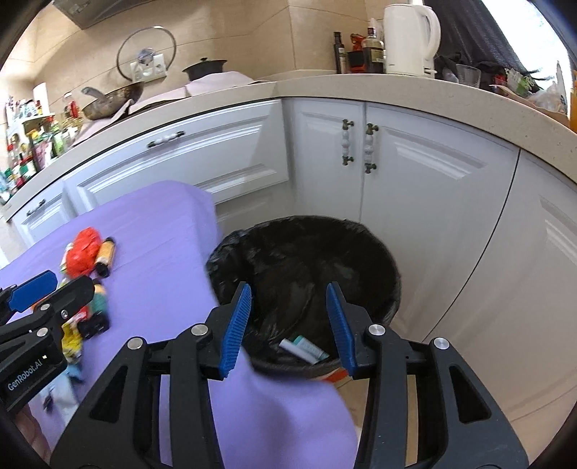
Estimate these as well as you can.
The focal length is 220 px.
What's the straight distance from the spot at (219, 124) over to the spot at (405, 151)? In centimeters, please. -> 52 cm
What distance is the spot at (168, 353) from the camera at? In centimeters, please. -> 6 cm
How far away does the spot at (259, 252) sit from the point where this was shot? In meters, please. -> 0.39 m
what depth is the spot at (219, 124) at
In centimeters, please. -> 59 cm
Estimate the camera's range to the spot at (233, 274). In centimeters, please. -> 35 cm
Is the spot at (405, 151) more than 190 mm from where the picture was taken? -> yes
